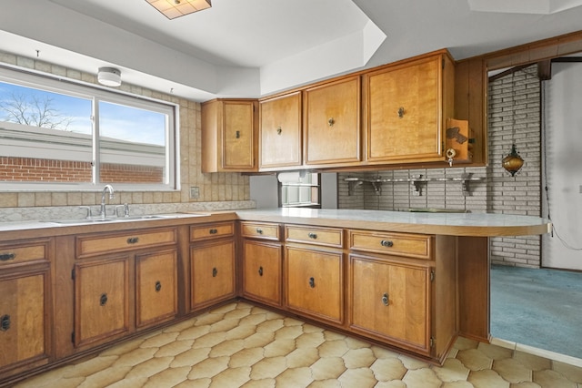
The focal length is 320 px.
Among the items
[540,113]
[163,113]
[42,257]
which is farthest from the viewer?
[540,113]

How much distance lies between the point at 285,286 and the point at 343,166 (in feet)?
3.82

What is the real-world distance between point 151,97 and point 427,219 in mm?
2685

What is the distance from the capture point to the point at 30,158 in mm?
2443

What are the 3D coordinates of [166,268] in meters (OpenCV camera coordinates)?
(-0.99, 0.59, 2.60)

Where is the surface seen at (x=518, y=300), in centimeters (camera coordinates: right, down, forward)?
(242, 113, 344)

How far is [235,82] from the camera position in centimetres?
331

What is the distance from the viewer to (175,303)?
2.65 metres

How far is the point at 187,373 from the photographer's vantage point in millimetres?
1933

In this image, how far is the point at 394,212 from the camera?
9.78 feet

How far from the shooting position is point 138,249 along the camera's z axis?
242 cm

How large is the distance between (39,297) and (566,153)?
622 cm

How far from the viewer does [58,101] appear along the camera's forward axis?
2609 millimetres

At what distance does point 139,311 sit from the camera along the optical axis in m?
2.41

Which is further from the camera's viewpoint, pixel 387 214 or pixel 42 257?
pixel 387 214

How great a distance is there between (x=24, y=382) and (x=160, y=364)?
2.40ft

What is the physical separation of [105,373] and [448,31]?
117 inches

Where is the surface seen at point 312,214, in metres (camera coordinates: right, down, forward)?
(0.19, 0.18, 2.90)

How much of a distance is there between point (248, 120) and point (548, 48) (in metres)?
2.51

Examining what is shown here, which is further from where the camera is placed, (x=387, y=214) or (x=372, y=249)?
(x=387, y=214)

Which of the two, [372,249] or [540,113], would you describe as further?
[540,113]

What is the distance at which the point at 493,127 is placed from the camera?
17.3 ft

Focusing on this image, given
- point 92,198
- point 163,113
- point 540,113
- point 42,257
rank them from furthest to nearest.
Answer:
point 540,113 > point 163,113 > point 92,198 > point 42,257
